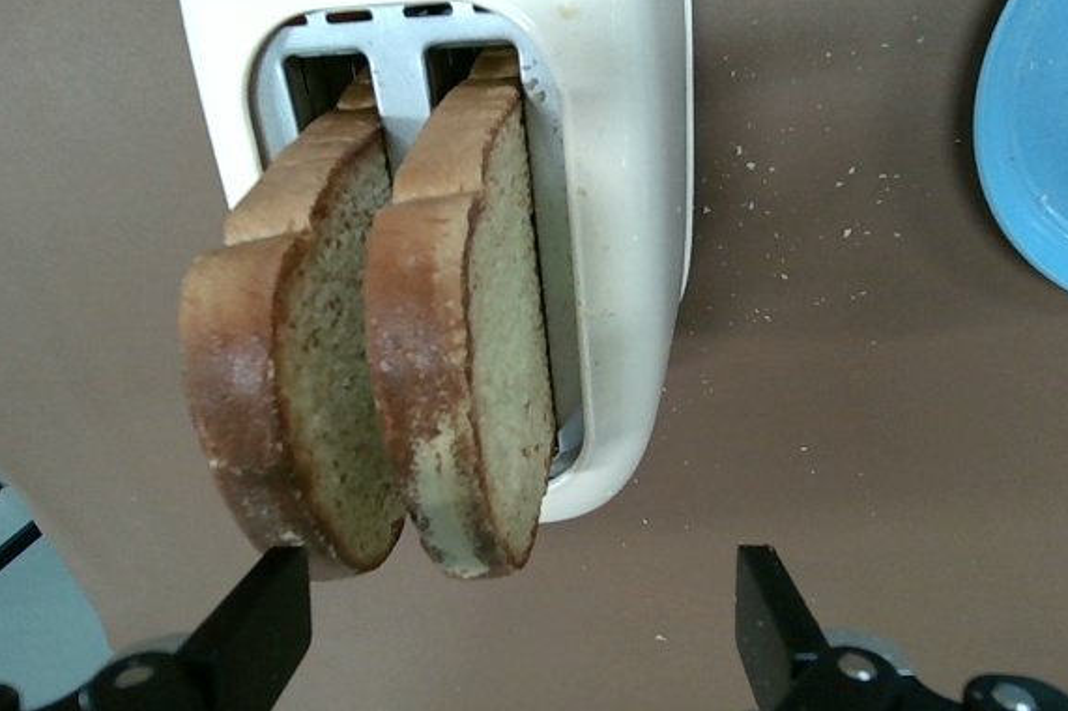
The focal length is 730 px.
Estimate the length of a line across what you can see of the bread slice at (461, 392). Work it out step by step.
Actual size ≈ 10.4 cm
Edges: (433, 115), (480, 575)
Size in the image = √((480 − 433)² + (575 − 115)²) = 462 px
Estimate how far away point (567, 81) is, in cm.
18.0
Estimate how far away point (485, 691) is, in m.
0.55
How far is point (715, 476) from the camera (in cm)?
42.1
